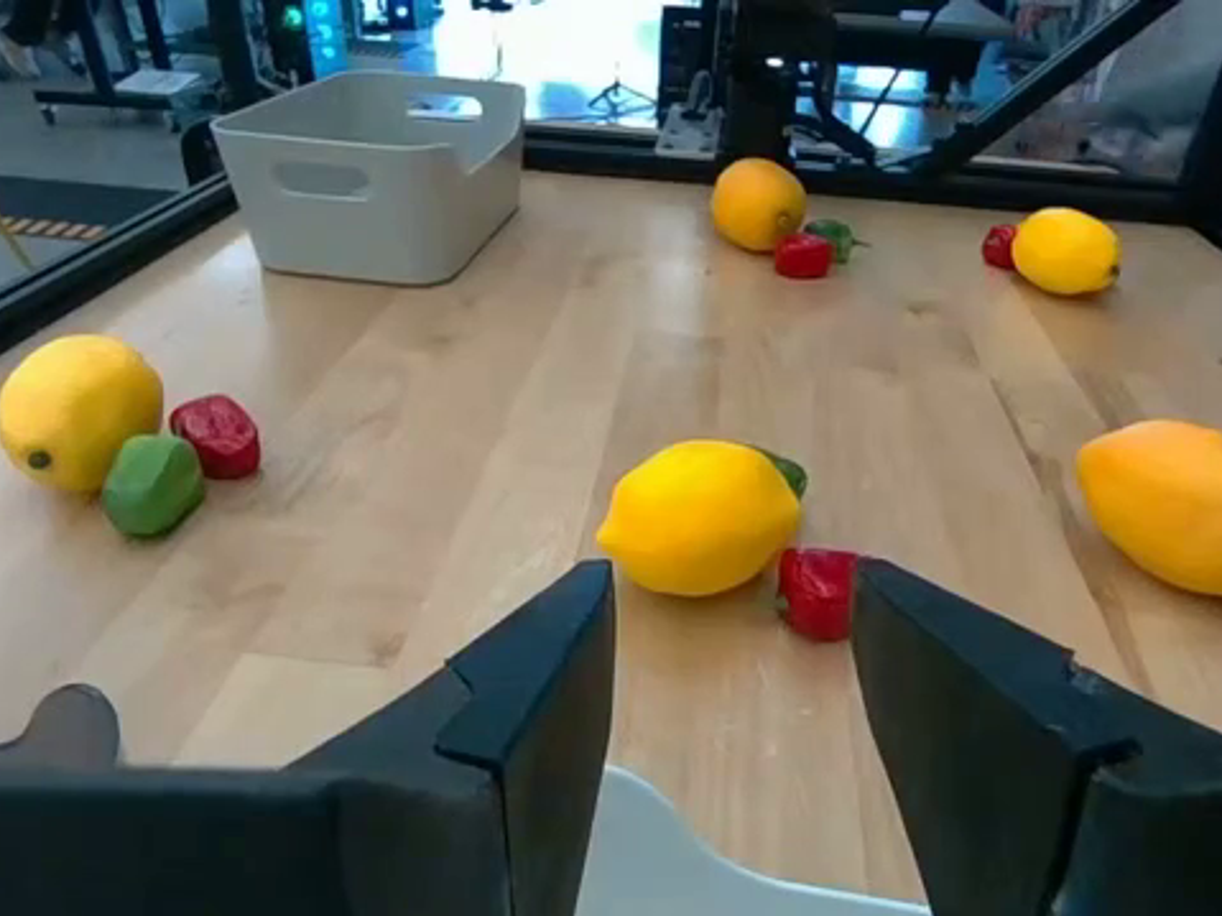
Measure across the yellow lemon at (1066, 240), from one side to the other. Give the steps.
Actual size: about 5.3 cm
Opposite edges: (1066, 210), (1066, 294)
Size in the image = 294 - 210 = 84 px
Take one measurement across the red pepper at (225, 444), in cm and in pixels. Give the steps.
Actual size: about 3.6 cm
Opposite edges: (194, 401), (247, 473)
Size in the image = sqrt((247 - 194)^2 + (473 - 401)^2) = 89 px
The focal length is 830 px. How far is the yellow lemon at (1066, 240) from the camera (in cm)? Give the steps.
Depth = focal length * actual size / size in the image = 830 * 5.3 / 84 = 52.4 cm
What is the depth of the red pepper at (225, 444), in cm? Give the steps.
Depth = focal length * actual size / size in the image = 830 * 3.6 / 89 = 33.6 cm
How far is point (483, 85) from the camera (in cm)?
59.8
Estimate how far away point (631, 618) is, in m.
0.28
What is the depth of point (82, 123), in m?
3.98
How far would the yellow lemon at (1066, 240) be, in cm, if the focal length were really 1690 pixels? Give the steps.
Depth = focal length * actual size / size in the image = 1690 * 5.3 / 84 = 106.6 cm
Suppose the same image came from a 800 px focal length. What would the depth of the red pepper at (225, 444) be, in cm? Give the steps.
Depth = focal length * actual size / size in the image = 800 * 3.6 / 89 = 32.4 cm
